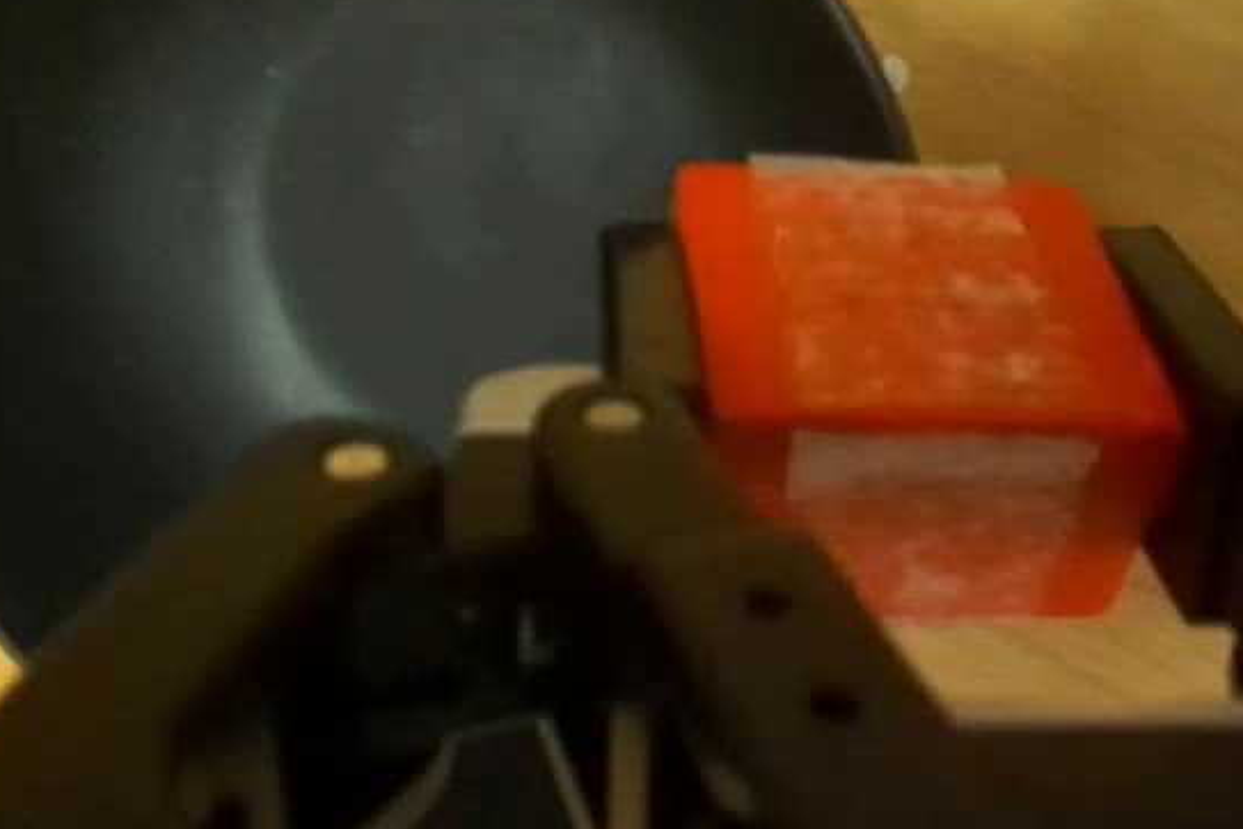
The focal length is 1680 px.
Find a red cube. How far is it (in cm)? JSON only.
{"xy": [889, 296], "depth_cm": 15.1}
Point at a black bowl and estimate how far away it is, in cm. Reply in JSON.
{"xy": [90, 72], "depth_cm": 28.9}
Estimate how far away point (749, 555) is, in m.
0.100
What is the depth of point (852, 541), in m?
0.145
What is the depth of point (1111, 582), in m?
0.150
